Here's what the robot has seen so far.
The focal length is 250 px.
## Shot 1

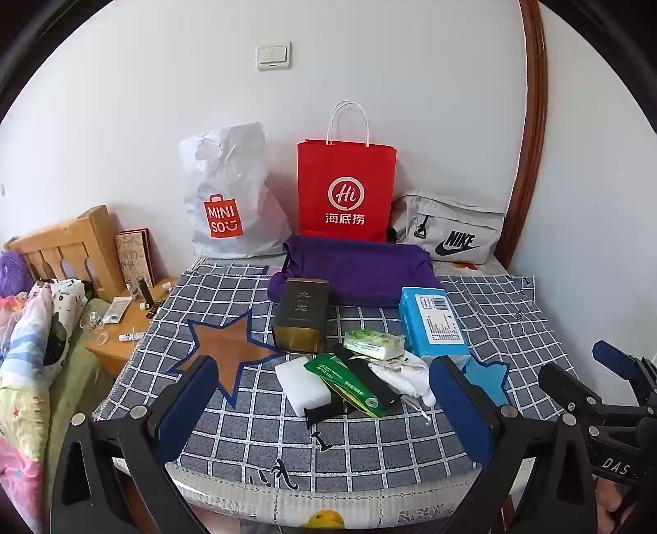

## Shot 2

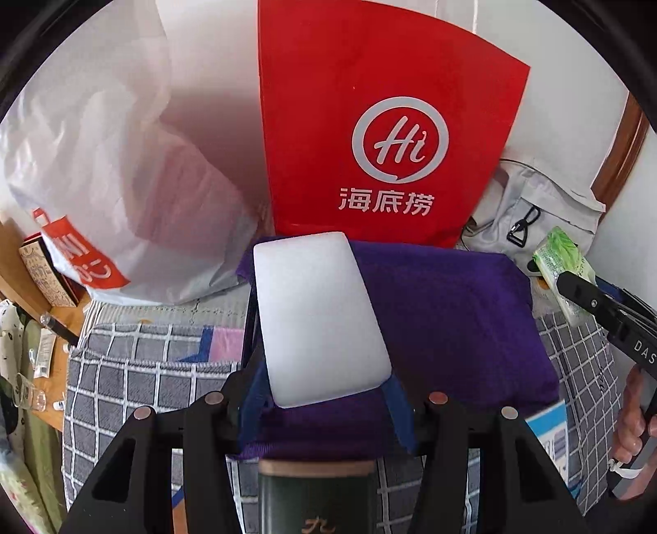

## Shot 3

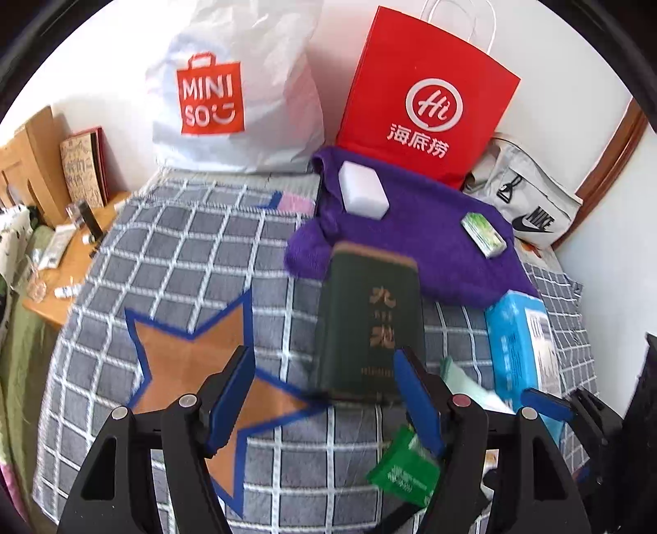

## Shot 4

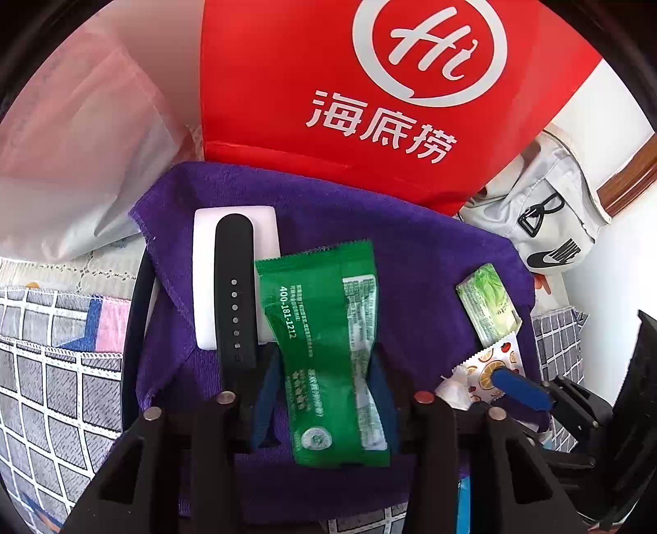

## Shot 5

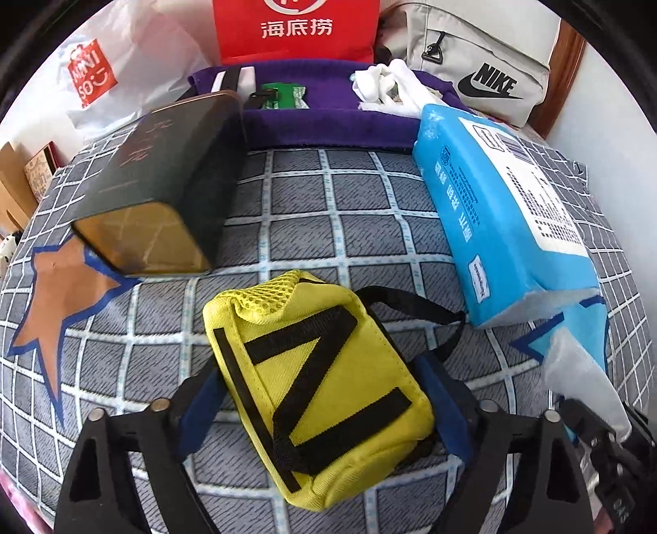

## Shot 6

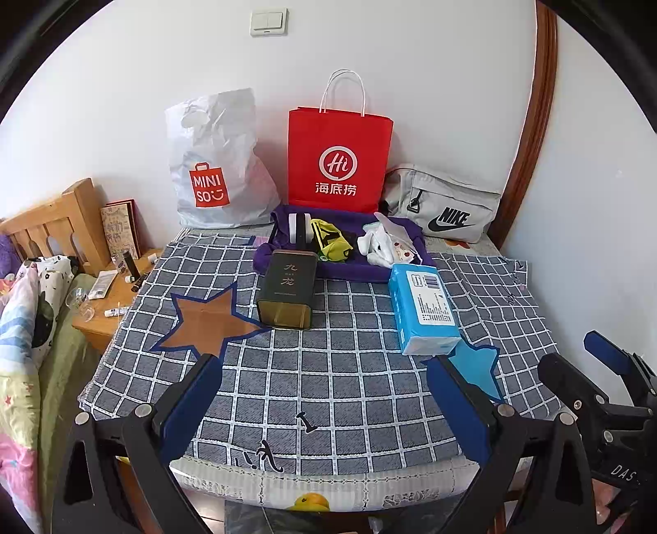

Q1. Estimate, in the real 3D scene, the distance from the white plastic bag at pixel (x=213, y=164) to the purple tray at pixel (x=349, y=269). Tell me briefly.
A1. Best guess: 13.4 in.

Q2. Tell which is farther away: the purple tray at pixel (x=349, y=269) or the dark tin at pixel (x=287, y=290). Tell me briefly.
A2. The purple tray, I'd say.

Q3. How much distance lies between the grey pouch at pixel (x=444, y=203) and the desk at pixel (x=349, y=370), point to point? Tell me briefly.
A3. About 18.9 in, straight-line.

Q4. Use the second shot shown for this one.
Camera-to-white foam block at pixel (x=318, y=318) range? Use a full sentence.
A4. The white foam block at pixel (x=318, y=318) sits about 4.1 in away.

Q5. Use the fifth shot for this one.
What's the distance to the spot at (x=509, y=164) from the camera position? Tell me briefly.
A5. Roughly 4.4 in.

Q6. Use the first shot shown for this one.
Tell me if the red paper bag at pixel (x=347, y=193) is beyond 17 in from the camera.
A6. Yes.

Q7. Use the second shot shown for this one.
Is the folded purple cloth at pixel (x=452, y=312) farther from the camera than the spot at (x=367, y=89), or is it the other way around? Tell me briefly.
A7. Farther: the folded purple cloth at pixel (x=452, y=312)

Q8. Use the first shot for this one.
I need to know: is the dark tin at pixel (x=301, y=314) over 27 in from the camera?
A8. No.

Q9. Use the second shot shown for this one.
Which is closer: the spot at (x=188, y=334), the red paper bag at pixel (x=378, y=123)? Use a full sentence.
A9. The red paper bag at pixel (x=378, y=123) is nearer the lens.

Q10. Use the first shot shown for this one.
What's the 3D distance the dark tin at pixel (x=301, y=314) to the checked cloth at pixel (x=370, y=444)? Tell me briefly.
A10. I get 8.4 in.

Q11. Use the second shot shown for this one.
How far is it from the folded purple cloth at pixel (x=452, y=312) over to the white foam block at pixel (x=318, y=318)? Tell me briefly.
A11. I get 8.7 in.

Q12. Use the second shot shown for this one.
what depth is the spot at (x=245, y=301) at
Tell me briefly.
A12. Estimated at 10.3 in.

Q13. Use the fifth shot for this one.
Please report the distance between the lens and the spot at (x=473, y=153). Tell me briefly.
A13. It's about 4.4 in away.

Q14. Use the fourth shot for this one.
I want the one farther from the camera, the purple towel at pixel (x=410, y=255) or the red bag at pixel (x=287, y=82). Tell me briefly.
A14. It would be the purple towel.

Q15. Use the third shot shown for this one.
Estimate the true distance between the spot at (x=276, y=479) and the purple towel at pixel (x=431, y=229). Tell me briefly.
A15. It comes to 14.0 in.

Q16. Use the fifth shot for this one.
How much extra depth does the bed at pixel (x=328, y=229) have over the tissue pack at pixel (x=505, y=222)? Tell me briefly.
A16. It's 2.3 in deeper.

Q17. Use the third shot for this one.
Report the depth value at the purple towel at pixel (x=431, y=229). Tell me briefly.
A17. 13.3 in, roughly.

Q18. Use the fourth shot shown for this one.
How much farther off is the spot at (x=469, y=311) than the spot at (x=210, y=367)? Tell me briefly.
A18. Around 2.5 in deeper.

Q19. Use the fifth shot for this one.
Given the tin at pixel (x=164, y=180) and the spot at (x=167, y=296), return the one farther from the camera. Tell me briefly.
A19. The spot at (x=167, y=296), it's more distant.

